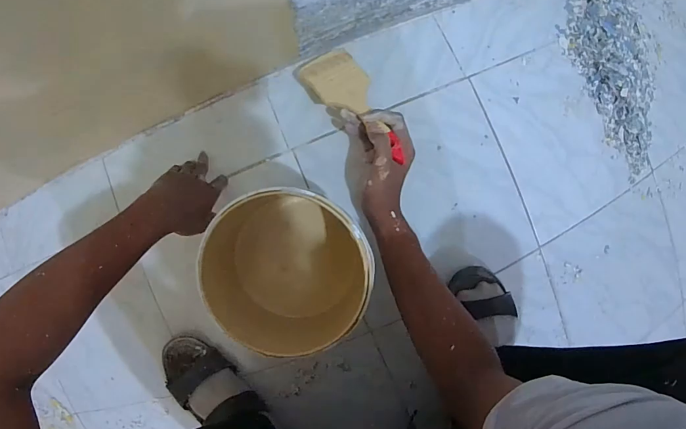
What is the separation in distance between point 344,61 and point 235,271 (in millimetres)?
331

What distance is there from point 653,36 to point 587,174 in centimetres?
36.6

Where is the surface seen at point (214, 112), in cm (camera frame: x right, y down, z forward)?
(-19.8, -15.5, 58.9)

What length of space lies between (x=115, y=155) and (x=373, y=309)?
479 mm

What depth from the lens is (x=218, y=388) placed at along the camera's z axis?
0.577 metres

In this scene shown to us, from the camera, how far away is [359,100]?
52.9cm

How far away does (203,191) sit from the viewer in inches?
19.12

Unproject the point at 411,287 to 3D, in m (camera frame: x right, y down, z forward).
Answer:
(0.084, 0.090, 0.488)

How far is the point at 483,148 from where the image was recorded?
1.959 feet

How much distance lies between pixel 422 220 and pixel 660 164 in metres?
0.502

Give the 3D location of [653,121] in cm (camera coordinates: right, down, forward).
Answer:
(60.6, -15.2, 59.8)

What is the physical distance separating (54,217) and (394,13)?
66.9cm

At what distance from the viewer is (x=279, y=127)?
59.2 centimetres

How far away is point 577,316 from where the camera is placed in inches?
23.78

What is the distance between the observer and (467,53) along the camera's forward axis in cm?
58.6

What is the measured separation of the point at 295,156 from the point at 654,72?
72.1 centimetres

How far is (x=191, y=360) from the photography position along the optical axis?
57.6 centimetres

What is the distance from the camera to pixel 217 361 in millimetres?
582
